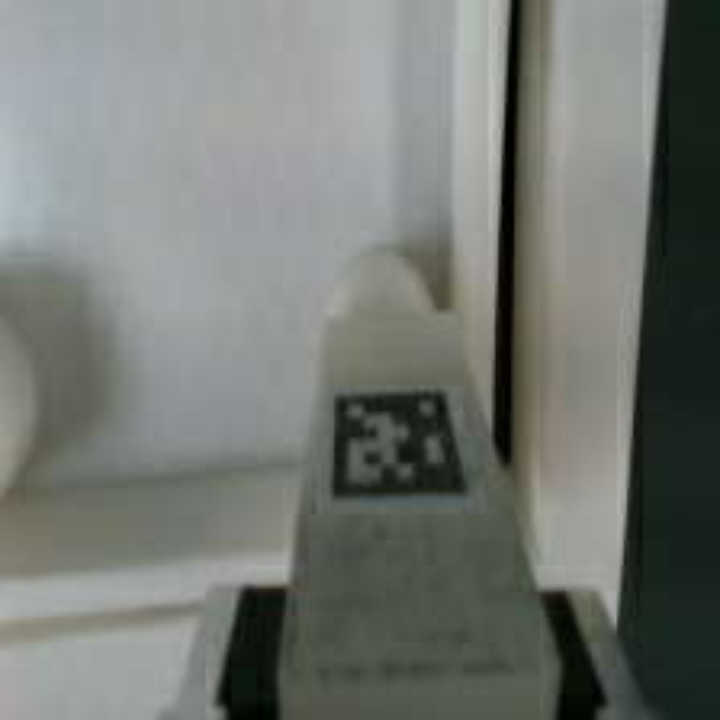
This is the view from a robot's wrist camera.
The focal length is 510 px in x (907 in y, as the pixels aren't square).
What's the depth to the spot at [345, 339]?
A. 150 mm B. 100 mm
B
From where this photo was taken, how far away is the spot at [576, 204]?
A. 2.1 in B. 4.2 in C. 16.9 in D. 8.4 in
B
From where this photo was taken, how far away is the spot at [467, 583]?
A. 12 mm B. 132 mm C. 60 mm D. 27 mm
C
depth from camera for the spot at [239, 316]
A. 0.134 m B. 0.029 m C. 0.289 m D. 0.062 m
A
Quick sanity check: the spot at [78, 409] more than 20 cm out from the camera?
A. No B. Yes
A
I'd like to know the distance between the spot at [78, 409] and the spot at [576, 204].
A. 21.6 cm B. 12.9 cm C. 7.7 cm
B
